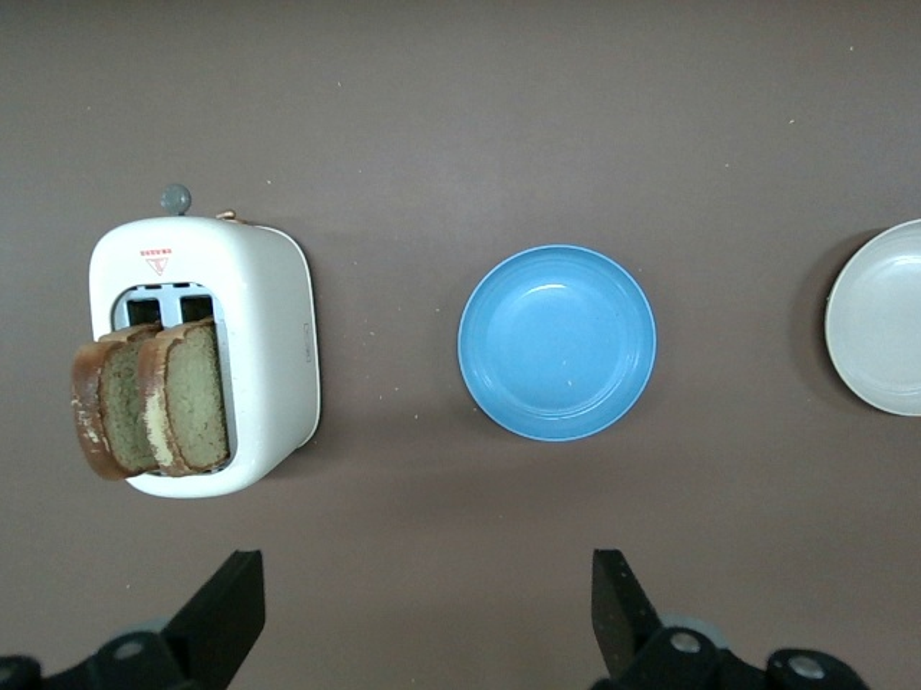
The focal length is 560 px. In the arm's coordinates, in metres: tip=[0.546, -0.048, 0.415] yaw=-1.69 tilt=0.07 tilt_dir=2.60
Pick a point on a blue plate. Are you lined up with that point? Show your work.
Blue plate: pixel (557, 327)
Spot straight below the gripper: (467, 352)
Gap right in the image ≈ 0.094 m
Gap up in the image ≈ 0.023 m
Image right, in the arm's axes = (cos(yaw), sin(yaw)) = (cos(-1.69), sin(-1.69)) = (-0.119, -0.993)
Image up, in the arm's axes = (-sin(yaw), cos(yaw)) = (0.993, -0.119)
Move = gap right × image right + gap up × image up = 0.094 × (-0.119, -0.993) + 0.023 × (0.993, -0.119) = (0.012, -0.096) m
Goal = tip + move = (0.546, -0.048) + (0.012, -0.096) = (0.558, -0.144) m
Length of the move = √(0.012² + (-0.096)²) = 0.097 m
Lined up (within 0.02 m)? 0.097 ≥ 0.02, so no
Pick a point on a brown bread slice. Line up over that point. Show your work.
Brown bread slice: pixel (104, 374)
Spot straight below the gripper: (467, 352)
Gap right in the image ≈ -0.232 m
Gap up in the image ≈ 0.021 m, ignoring height (the point only appears below the landing spot because of the viewpoint)
Image right, in the arm's axes = (cos(yaw), sin(yaw)) = (cos(-1.69), sin(-1.69)) = (-0.119, -0.993)
Image up, in the arm's axes = (-sin(yaw), cos(yaw)) = (0.993, -0.119)
Move = gap right × image right + gap up × image up = -0.232 × (-0.119, -0.993) + 0.021 × (0.993, -0.119) = (0.048, 0.228) m
Goal = tip + move = (0.546, -0.048) + (0.048, 0.228) = (0.594, 0.180) m
Length of the move = √(0.048² + 0.228²) = 0.233 m
Already lined up (within 0.02 m)? 0.233 ≥ 0.02, so no
